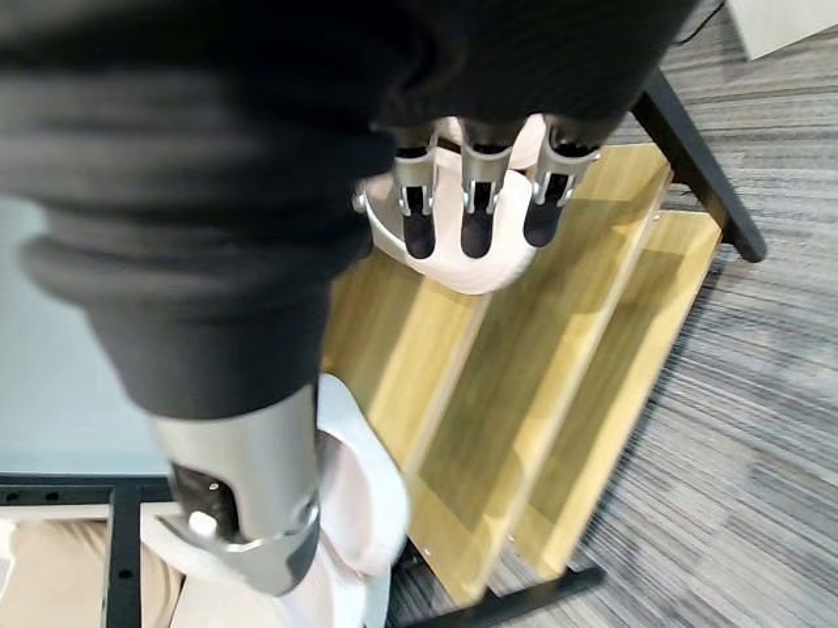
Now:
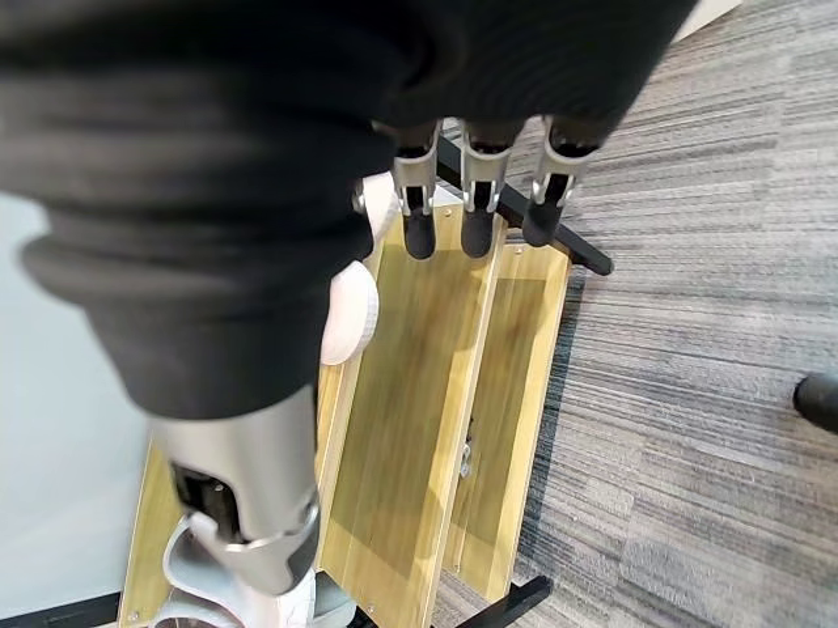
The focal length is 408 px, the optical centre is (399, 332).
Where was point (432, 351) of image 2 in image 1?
[546, 307]
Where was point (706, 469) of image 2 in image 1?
[828, 503]
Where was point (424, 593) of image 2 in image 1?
[488, 549]
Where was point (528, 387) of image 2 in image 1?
[632, 373]
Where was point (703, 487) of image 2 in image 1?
[820, 521]
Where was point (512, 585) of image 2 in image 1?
[567, 568]
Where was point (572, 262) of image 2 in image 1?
[722, 239]
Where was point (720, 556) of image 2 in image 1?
[816, 594]
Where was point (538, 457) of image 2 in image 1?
[624, 449]
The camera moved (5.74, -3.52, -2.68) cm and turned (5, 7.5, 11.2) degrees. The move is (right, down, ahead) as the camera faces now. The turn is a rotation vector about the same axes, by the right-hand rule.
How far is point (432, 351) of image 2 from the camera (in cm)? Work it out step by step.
Same point in image 1: (546, 307)
Lens distortion: small
With the camera's turn undone = (546, 307) rotated by (-5, -7.5, -11.2) degrees = (484, 321)
Disparity in x = 484 - 432 = 52 px
Pixels from centre = 484 - 399 = 85 px
Depth = (focal length * move right - pixels from centre * move ahead) / disparity = (408 * 5.74 - 85 * (-2.68)) / 52 = (2341.92 - (-227.8)) / 52 = 2569.72 / 52 = 49.4 cm
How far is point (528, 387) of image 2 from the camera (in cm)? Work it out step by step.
Same point in image 1: (632, 373)
Lens distortion: small
With the camera's turn undone = (632, 373) rotated by (-5, -7.5, -11.2) degrees = (574, 367)
Disparity in x = 574 - 528 = 46 px
Pixels from centre = 574 - 399 = 175 px
Depth = (focal length * move right - pixels from centre * move ahead) / disparity = (408 * 5.74 - 175 * (-2.68)) / 46 = (2341.92 - (-469)) / 46 = 2810.92 / 46 = 61.1 cm
